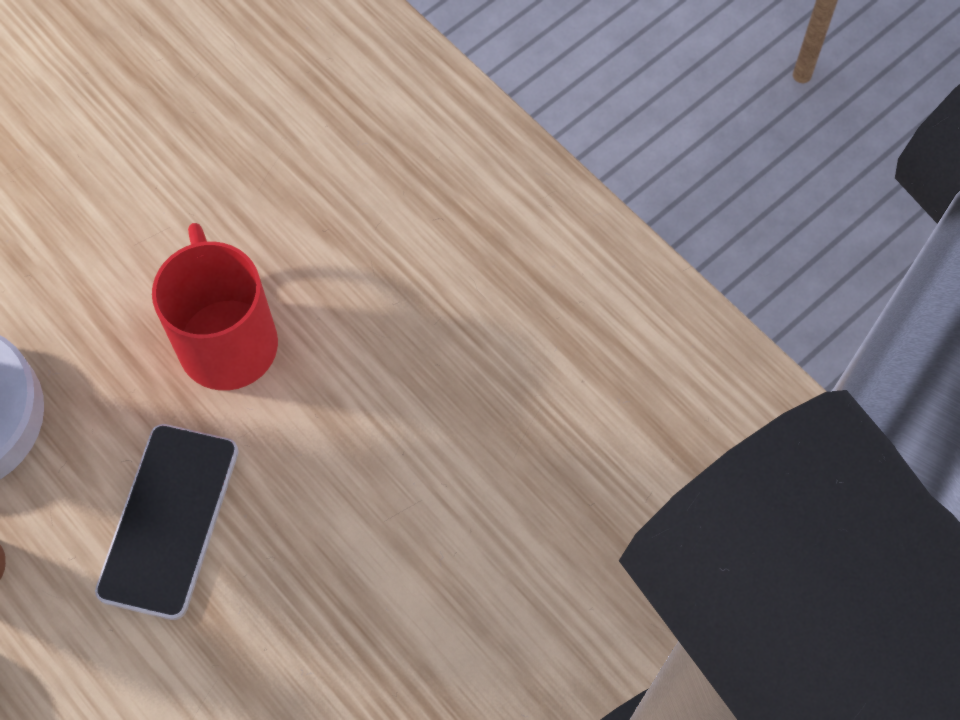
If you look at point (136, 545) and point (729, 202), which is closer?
point (136, 545)

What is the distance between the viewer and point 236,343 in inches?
42.30

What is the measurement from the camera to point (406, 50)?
126.8cm

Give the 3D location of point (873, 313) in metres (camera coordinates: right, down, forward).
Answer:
(0.534, -0.063, 2.000)

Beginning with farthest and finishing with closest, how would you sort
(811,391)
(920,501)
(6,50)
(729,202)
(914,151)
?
(729,202) → (6,50) → (811,391) → (914,151) → (920,501)

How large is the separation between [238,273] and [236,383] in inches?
3.34

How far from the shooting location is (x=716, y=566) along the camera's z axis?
1.573 feet

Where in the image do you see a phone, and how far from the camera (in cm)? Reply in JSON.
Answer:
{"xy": [167, 522], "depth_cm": 108.8}

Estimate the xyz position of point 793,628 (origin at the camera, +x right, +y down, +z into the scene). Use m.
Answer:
(0.099, 0.085, 0.466)

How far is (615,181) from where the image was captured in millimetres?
2087

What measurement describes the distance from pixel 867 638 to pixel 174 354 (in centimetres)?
78.8

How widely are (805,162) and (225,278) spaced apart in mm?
1190

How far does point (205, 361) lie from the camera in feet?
3.576

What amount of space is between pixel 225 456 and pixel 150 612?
0.128 meters

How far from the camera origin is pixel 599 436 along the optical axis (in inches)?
44.18

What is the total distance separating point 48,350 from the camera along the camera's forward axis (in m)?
1.155

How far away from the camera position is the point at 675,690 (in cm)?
59.8

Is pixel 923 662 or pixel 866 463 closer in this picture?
pixel 923 662
